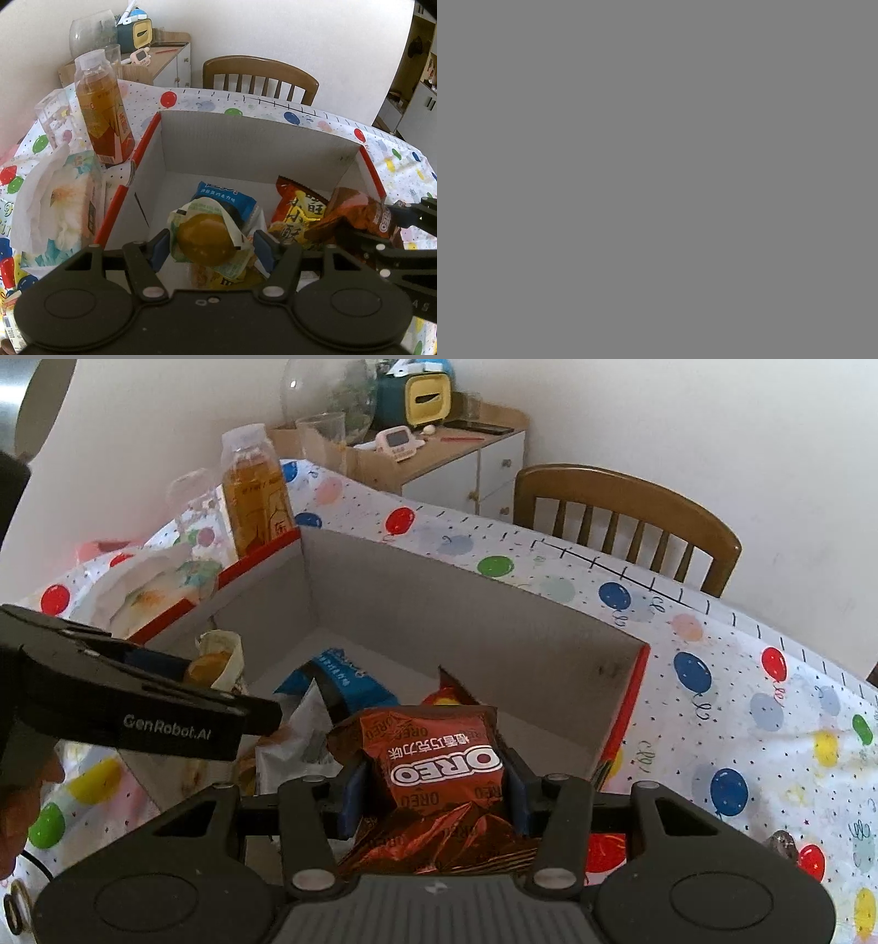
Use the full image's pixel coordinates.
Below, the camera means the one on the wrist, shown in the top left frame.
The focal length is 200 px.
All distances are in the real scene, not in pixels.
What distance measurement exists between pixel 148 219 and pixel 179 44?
0.82 metres

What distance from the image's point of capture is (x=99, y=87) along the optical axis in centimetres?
21.1

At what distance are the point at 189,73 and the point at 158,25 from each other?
335 millimetres

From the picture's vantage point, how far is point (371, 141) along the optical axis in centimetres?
42.1

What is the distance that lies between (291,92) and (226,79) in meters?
0.26

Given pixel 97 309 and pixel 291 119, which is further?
pixel 291 119

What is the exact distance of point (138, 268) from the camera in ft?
0.23

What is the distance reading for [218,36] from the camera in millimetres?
828

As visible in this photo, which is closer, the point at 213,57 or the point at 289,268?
the point at 289,268

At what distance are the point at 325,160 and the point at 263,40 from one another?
908 millimetres

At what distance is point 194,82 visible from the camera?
1.04 m

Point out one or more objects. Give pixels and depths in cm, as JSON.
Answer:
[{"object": "red-and-yellow snack bag", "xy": [298, 213], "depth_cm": 20.2}, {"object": "green-and-white wrapped pastry", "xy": [205, 240], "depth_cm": 12.9}, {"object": "blue snack packet", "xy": [227, 196], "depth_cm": 23.5}, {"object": "tissue pack", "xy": [63, 205], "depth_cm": 16.4}, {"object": "open cardboard box", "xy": [246, 137], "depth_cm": 24.3}]

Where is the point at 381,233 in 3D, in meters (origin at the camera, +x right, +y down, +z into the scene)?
(0.124, 0.035, 0.111)

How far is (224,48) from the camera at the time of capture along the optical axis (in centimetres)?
87.7

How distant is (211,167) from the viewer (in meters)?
0.28

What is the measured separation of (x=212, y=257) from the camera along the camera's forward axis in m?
0.13

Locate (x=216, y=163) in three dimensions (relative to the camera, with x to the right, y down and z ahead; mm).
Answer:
(3, -31, 277)

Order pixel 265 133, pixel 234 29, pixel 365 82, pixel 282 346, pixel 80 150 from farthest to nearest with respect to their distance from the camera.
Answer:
pixel 365 82 → pixel 234 29 → pixel 80 150 → pixel 265 133 → pixel 282 346
